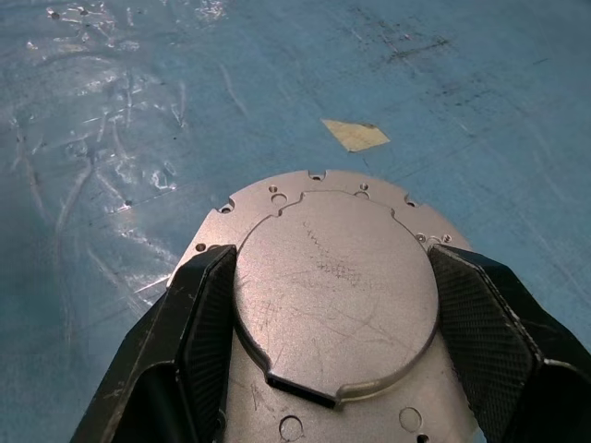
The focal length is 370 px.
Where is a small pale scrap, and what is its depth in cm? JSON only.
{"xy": [357, 137], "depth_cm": 18.9}
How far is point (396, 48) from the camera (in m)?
0.240
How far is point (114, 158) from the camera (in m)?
0.170
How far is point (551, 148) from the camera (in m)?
0.193
